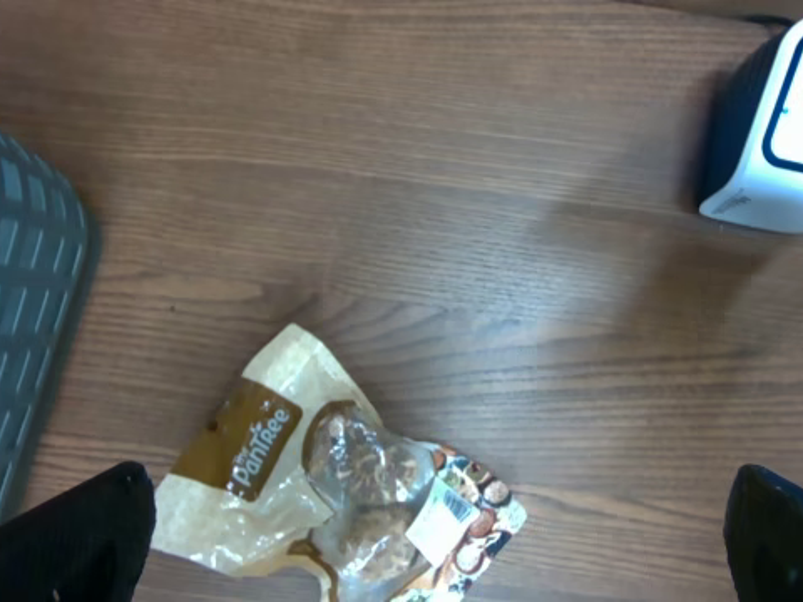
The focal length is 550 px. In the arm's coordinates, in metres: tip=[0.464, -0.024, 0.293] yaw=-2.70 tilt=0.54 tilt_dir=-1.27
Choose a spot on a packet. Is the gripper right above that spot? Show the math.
Packet: pixel (298, 487)
Spot straight below the gripper: (397, 382)
Offset right in the picture ≈ -0.064 m
Offset up in the picture ≈ -0.066 m
Picture right, in the arm's axes = (cos(yaw), sin(yaw)) = (cos(-2.70), sin(-2.70)) = (-0.904, -0.427)
Picture up, in the arm's axes = (-sin(yaw), cos(yaw)) = (0.427, -0.904)
Move = offset right * picture right + offset up * picture up = -0.064 * (-0.904, -0.427) + (-0.066) * (0.427, -0.904) = (0.030, 0.087) m
Goal = tip + move = (0.464, -0.024) + (0.030, 0.087) = (0.494, 0.063) m
Length of the move = sqrt(0.030^2 + 0.087^2) = 0.092 m
Lined up (within 0.02 m)? 0.092 >= 0.02, so no
